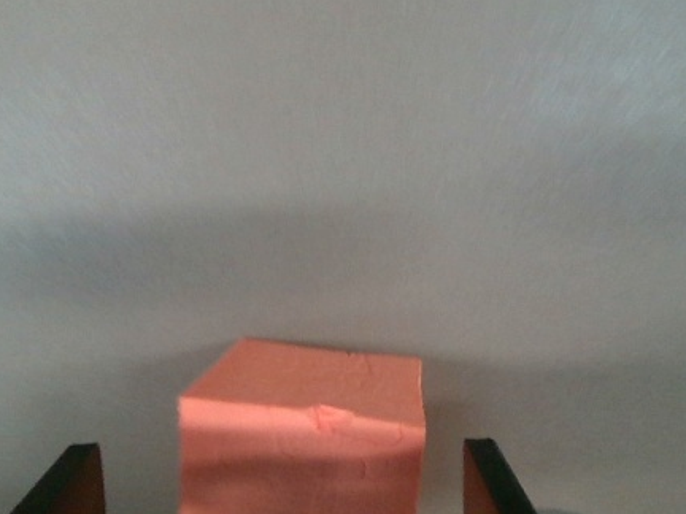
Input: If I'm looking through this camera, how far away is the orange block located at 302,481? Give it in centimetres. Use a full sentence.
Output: Measured from the camera, the orange block located at 302,481 is 15.2 cm away.
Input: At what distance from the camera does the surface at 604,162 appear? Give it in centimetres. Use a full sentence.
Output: Looking through the camera, the surface at 604,162 is about 19.2 cm away.
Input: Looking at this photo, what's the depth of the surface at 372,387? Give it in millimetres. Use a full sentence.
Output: The camera is separated from the surface at 372,387 by 170 mm.
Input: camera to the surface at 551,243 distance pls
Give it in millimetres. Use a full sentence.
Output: Seen from the camera, the surface at 551,243 lies at a depth of 197 mm.
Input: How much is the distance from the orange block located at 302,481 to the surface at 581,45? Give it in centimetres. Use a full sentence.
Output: Measured point to point, the orange block located at 302,481 and the surface at 581,45 are 15.0 cm apart.
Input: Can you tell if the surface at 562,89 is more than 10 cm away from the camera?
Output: yes
